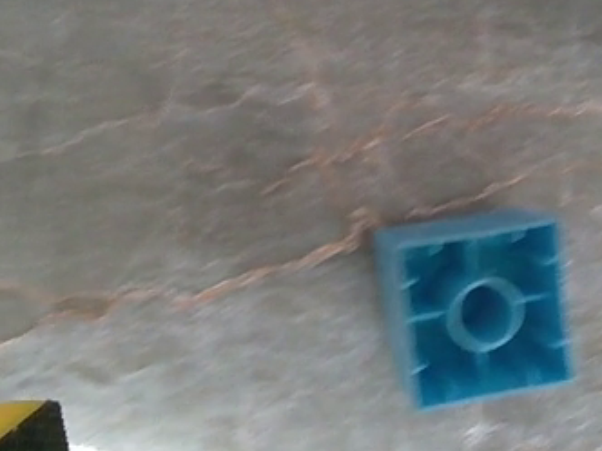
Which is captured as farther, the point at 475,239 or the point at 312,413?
the point at 312,413

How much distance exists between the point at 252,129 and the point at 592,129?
0.074 m

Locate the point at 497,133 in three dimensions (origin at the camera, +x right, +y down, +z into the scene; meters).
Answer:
(0.042, -0.020, 0.151)

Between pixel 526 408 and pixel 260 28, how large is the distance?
3.99 inches

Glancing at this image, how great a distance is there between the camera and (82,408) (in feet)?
0.492

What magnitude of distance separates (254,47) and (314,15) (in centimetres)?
1.4

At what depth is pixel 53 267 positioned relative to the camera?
0.477ft

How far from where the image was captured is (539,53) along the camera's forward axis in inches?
5.88

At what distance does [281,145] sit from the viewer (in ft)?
0.481

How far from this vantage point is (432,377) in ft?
0.443

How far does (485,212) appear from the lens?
5.97 inches

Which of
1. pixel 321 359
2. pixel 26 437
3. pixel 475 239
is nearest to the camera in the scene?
pixel 26 437

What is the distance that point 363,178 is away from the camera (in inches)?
5.87

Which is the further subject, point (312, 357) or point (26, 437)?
point (312, 357)

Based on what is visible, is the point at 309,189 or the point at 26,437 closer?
the point at 26,437

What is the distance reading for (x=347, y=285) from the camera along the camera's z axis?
0.498 ft

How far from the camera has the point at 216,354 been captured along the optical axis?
15.1 centimetres

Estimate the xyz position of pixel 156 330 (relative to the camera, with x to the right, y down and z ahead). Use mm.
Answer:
(-29, 21, 149)

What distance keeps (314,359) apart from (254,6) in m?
0.074

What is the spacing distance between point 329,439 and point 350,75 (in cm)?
7.8

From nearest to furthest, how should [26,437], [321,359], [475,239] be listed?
[26,437], [475,239], [321,359]

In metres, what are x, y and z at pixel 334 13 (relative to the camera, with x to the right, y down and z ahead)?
(0.007, -0.044, 0.144)

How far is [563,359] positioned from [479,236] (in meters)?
0.030
